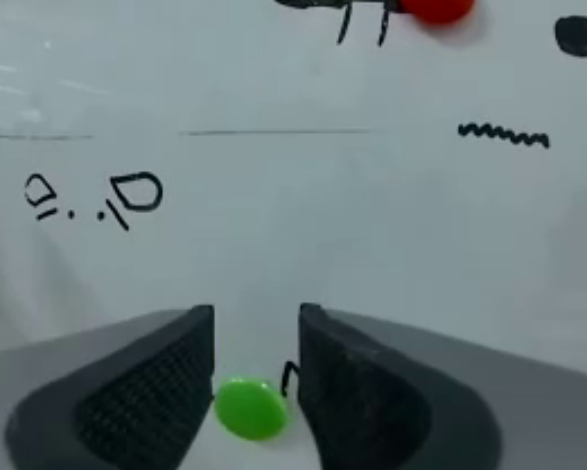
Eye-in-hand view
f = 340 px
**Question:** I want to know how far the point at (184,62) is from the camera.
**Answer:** Somewhere near 13.2 cm.

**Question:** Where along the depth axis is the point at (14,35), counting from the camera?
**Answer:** Estimated at 15.3 cm.

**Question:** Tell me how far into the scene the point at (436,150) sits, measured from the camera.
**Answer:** It's roughly 11.8 cm from the lens.

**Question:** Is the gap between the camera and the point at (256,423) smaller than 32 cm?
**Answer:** Yes

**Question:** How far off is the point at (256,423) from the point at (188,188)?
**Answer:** Straight line: 9.8 cm.

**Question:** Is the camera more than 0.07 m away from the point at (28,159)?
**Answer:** Yes

